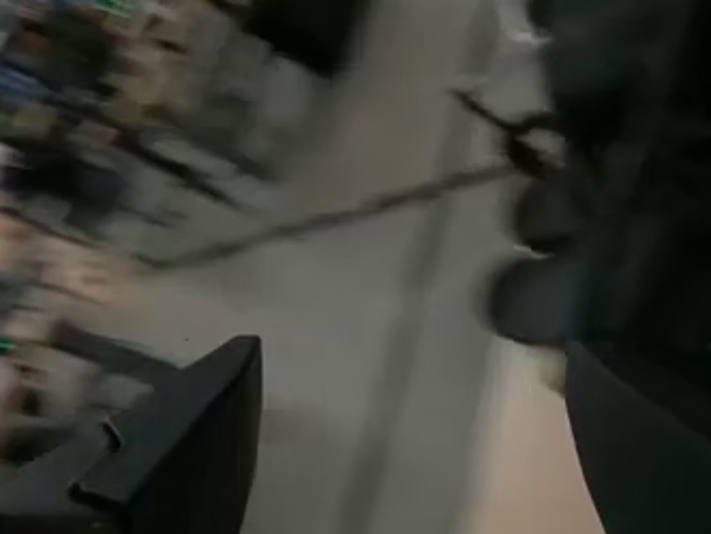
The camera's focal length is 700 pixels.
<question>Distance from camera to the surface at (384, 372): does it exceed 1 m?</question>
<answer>Yes</answer>
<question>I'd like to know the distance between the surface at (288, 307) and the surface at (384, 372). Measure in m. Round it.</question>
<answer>0.8</answer>
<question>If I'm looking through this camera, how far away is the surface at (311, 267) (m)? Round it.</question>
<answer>3.1</answer>
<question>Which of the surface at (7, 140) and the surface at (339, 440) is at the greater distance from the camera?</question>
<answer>surface at (7, 140)</answer>
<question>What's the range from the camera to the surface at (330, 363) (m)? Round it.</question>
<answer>2.6</answer>
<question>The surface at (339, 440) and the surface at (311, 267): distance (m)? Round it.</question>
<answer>0.9</answer>
